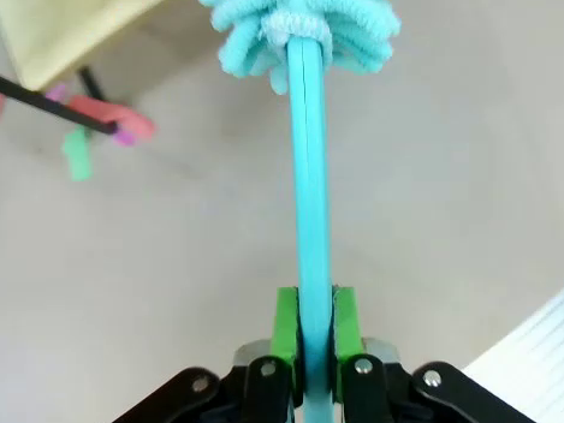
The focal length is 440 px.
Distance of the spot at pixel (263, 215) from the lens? Roughly 403 mm from the viewpoint.
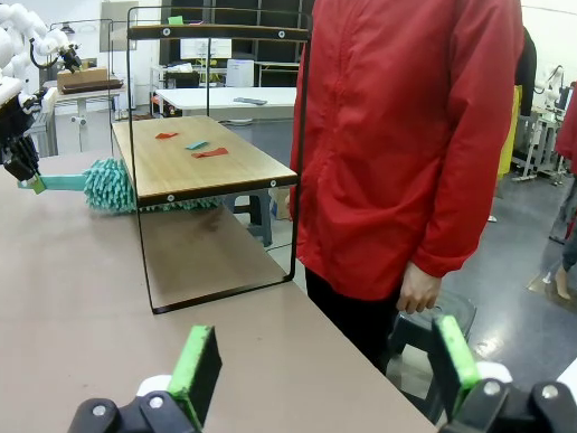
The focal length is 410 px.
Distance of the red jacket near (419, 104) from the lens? Roughly 525 mm from the viewpoint.
